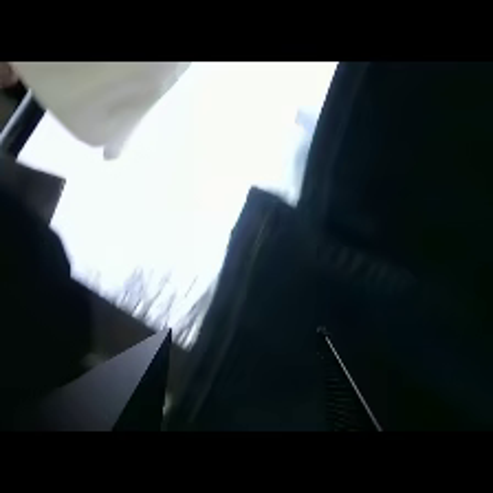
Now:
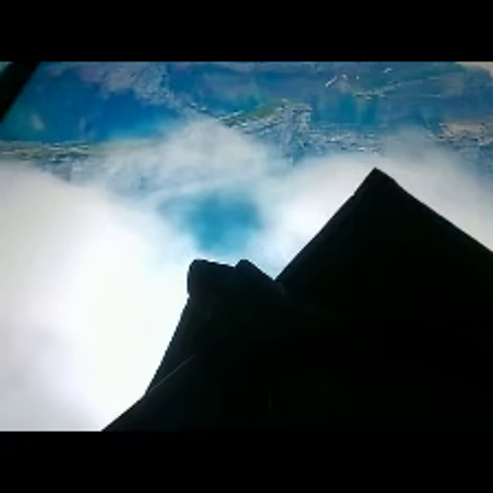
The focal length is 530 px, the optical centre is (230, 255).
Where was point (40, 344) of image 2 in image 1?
out of view
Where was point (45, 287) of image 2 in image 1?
out of view
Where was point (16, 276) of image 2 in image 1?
out of view
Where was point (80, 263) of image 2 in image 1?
out of view
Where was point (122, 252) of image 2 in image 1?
out of view
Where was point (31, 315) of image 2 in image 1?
out of view
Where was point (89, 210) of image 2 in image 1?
out of view
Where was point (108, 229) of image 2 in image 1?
out of view
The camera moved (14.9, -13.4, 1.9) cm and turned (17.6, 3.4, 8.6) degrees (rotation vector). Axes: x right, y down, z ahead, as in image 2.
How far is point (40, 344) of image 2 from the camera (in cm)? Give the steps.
Same point in image 1: out of view, so can't triangulate
Depth ≈ 38.4 cm
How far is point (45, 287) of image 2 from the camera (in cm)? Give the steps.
Same point in image 1: out of view, so can't triangulate
Depth ≈ 40.1 cm
